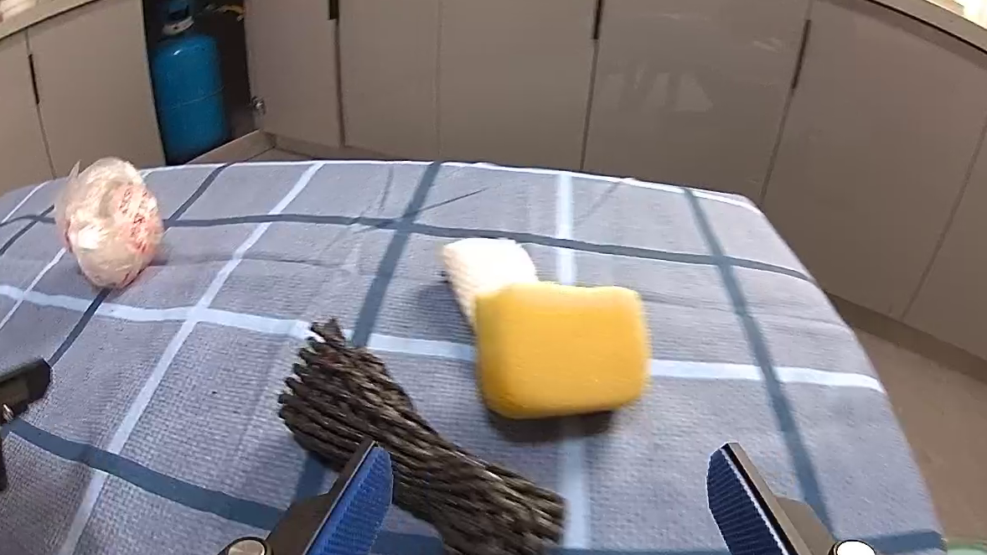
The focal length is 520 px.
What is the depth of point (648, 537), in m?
0.183
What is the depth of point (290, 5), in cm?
128.3
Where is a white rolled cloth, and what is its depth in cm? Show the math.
Location: (488, 262)
Edges: (451, 288), (527, 252)
Size in the image = √((527 - 451)² + (288 - 252)²) = 84 px
Real size ≈ 4.7 cm
Depth = focal length · real size / size in the image = 520 · 4.7 / 84 = 29.1 cm
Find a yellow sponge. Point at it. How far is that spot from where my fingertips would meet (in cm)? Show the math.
Where the fingertips would meet: at (551, 460), depth ≈ 12.9 cm
Yellow sponge: at (560, 346), depth ≈ 20.4 cm
Forward = object depth - fingertip depth = 20.4 - 12.9 = 7.5 cm
Right of the fingertips ≈ 0.4 cm
Down from the fingertips ≈ -2.5 cm
Straight-line distance = √(forward² + right² + down²) = √(7.5² + 0.4² + (-2.5)²) = 7.9 cm
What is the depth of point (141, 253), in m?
0.261
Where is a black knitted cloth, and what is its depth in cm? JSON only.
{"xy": [421, 447], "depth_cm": 17.2}
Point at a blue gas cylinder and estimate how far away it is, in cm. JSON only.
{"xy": [187, 90], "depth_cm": 134.5}
